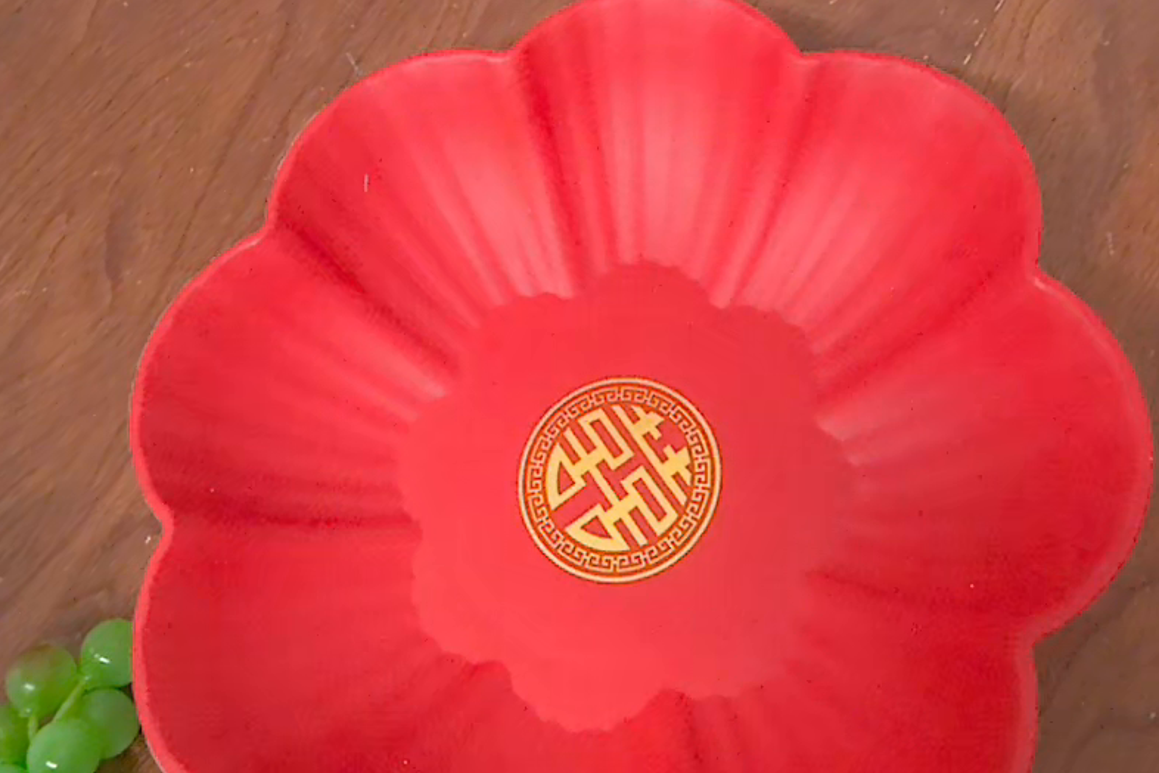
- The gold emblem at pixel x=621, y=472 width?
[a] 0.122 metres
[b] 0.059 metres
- [b] 0.059 metres
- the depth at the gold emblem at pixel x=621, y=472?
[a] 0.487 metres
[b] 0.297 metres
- [b] 0.297 metres
